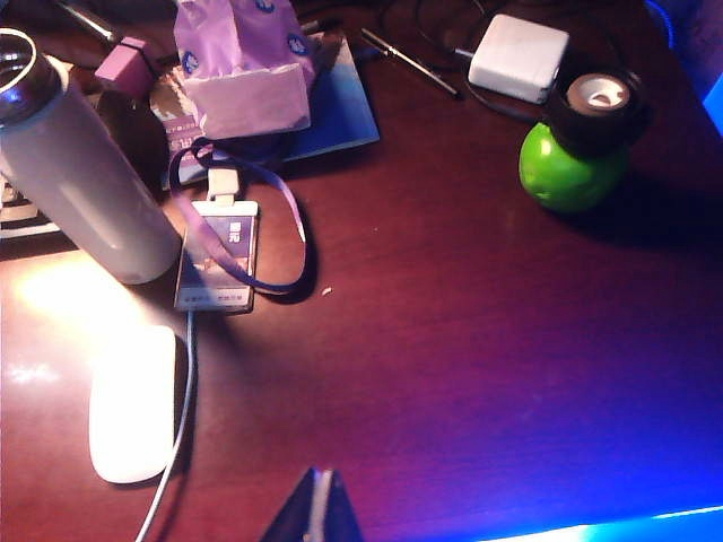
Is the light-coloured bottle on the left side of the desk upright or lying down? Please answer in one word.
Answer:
Upright
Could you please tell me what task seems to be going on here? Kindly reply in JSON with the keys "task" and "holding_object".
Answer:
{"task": "possibly getting ready to pick up or move something on a cluttered desk", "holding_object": false}
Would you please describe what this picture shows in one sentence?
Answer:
A dark reddish wooden desk seen from above holds a white mouse, a light-coloured bottle, a badge holder with a purple lanyard, a purple and white tissue pack, a white power adapter, a pen and a bright green round object, with a gripper tip at the bottom edge and blue light at the lower right.
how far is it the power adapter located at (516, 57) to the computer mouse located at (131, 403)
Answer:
450 mm
